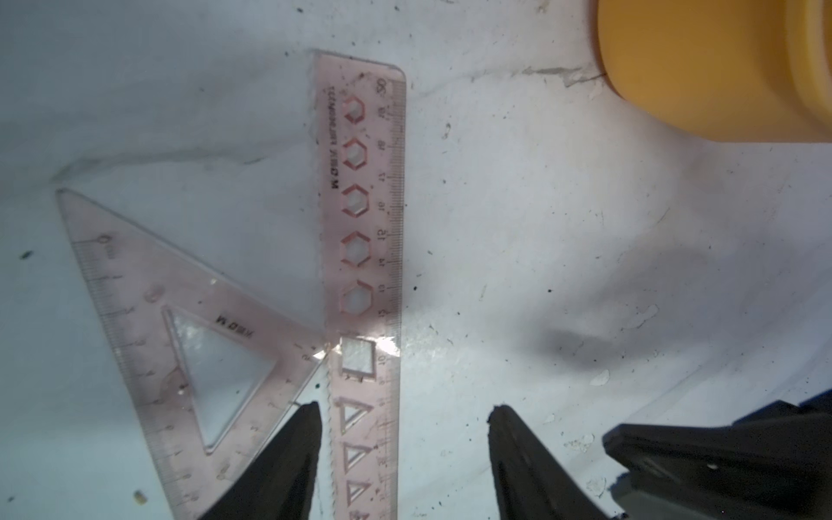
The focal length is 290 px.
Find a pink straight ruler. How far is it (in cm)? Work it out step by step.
Pixel: (367, 269)
Edge pixels: (322, 285), (401, 287)
Size in the image = sqrt((401 - 322)**2 + (287 - 285)**2) = 79 px
Actual size ~ 3.1 cm
Depth = focal length * actual size / size in the image = 290 * 3.1 / 79 = 11.4 cm
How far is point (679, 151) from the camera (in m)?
0.171
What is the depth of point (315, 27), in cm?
9.1
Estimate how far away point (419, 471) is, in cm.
14.8
